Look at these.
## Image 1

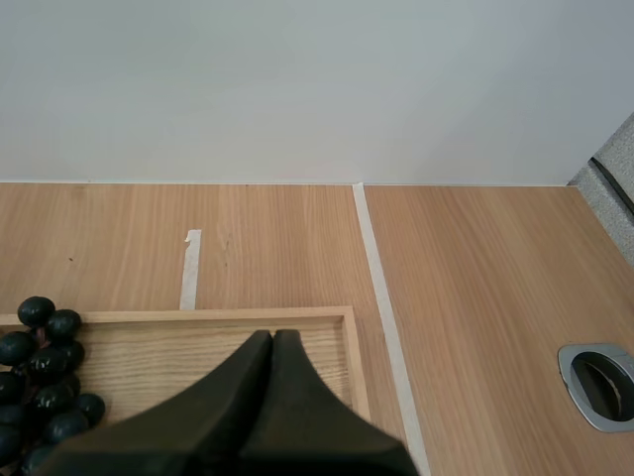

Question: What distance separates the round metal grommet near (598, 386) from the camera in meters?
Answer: 0.31

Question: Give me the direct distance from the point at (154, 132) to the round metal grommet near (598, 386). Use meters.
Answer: 0.43

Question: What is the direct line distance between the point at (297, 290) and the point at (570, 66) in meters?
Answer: 0.30

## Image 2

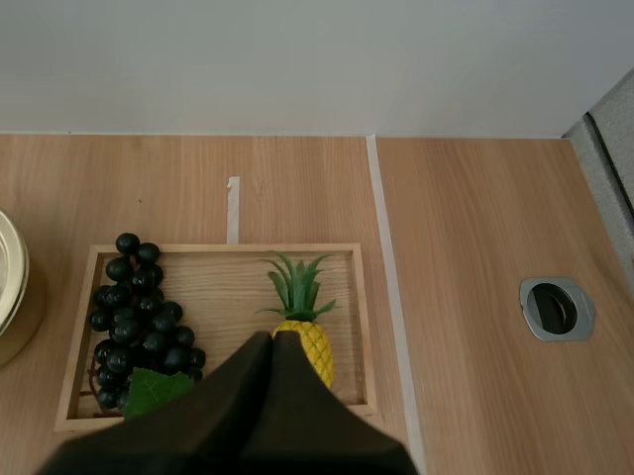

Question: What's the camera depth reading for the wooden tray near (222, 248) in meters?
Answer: 0.37

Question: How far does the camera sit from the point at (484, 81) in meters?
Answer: 0.40

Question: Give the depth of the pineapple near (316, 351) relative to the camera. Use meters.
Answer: 0.31

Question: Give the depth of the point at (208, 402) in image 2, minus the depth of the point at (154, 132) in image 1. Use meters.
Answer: -0.27

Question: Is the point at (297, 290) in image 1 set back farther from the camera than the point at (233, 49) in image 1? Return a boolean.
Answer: true

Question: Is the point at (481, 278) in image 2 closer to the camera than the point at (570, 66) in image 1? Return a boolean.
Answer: false

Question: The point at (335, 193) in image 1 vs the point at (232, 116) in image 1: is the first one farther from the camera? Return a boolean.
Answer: true

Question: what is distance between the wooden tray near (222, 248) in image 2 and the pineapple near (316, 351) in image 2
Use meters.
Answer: 0.14

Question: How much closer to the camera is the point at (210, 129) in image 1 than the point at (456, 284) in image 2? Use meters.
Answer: 0.07

